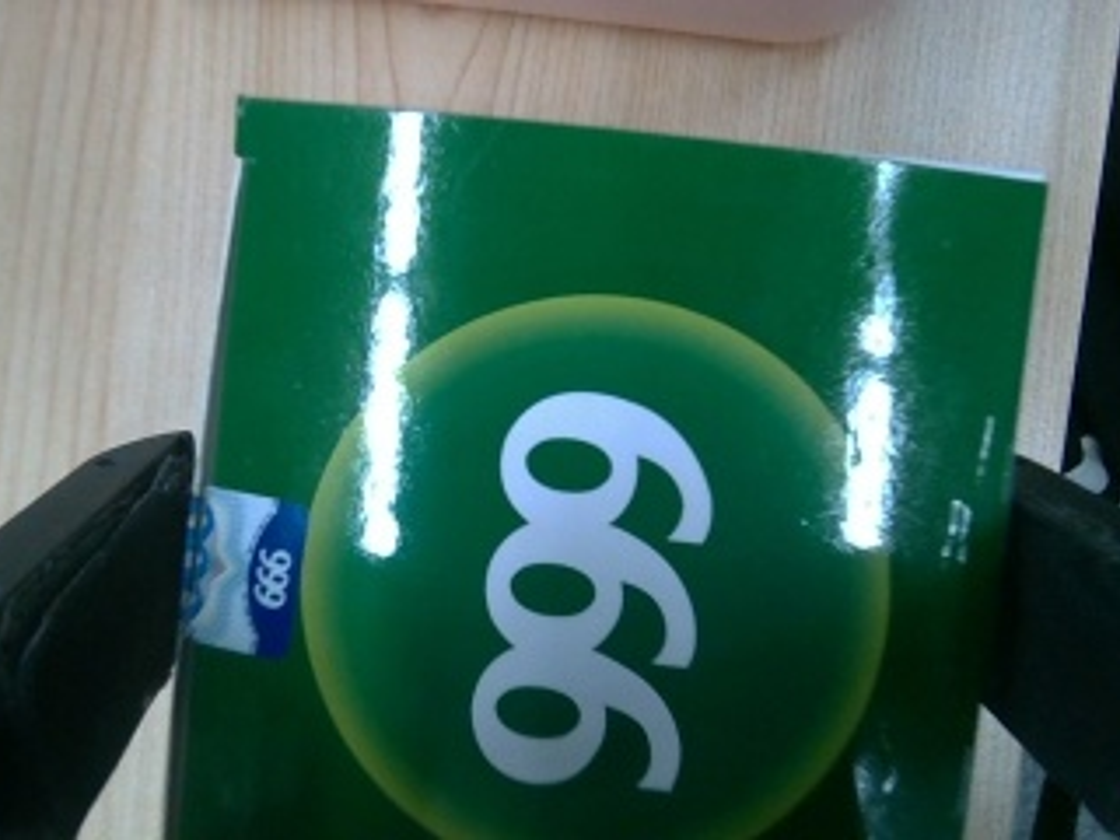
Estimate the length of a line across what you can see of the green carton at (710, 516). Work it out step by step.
True size ≈ 6.8 cm
Opposite edges: (207, 463), (1000, 547)
Size in the image = √((1000 − 207)² + (547 − 463)²) = 797 px
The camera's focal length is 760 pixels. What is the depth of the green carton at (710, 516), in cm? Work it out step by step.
Depth = focal length × true size ÷ size in the image = 760 × 6.8 ÷ 797 = 6.5 cm
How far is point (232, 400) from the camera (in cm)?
6.7
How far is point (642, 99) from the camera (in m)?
0.141
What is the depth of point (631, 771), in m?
0.070
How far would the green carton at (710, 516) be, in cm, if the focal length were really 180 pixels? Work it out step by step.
Depth = focal length × true size ÷ size in the image = 180 × 6.8 ÷ 797 = 1.5 cm
